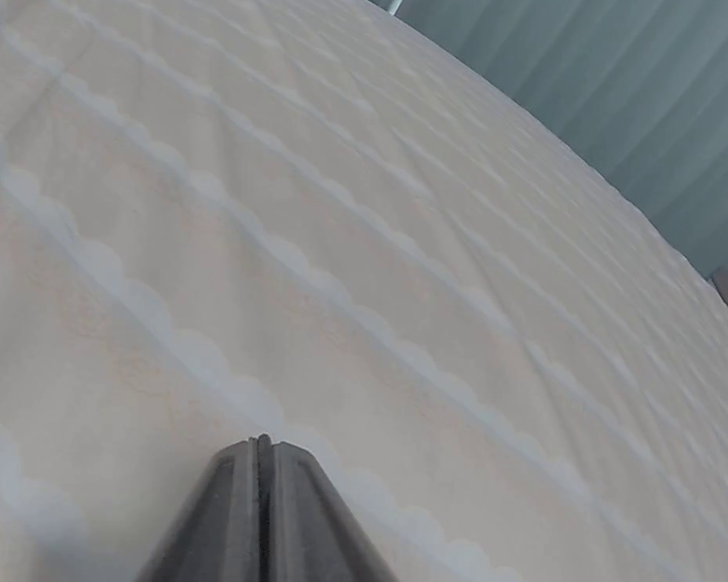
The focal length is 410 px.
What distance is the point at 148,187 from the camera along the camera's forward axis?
0.176m

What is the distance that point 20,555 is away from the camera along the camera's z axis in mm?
78

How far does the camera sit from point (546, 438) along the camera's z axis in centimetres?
23.7

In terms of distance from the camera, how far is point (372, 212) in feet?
0.878

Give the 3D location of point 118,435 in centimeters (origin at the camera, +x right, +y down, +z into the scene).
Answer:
(-7.7, 5.0, 11.5)

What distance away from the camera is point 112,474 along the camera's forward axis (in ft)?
0.352

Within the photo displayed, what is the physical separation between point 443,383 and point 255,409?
104 millimetres

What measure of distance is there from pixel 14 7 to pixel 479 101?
0.679 meters

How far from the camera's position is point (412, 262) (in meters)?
0.260

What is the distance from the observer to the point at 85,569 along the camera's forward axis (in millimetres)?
88

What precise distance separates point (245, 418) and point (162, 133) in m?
0.166

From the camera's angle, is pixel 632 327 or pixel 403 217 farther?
pixel 632 327

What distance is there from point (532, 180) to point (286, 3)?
16.59 inches

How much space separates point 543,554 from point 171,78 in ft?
1.194

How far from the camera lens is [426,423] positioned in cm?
19.3

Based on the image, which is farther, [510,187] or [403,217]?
[510,187]

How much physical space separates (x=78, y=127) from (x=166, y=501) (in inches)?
7.41

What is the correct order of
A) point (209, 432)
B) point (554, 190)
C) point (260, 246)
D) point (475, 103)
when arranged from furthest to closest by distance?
point (475, 103) > point (554, 190) > point (260, 246) > point (209, 432)

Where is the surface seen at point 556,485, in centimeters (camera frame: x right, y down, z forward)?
(11.2, 11.0, 22.0)

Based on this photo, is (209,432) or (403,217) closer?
(209,432)

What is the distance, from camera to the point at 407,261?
25.7 cm

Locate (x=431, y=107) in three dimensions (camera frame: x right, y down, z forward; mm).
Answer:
(92, -225, 487)

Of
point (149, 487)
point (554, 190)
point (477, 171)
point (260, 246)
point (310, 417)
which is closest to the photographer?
point (149, 487)
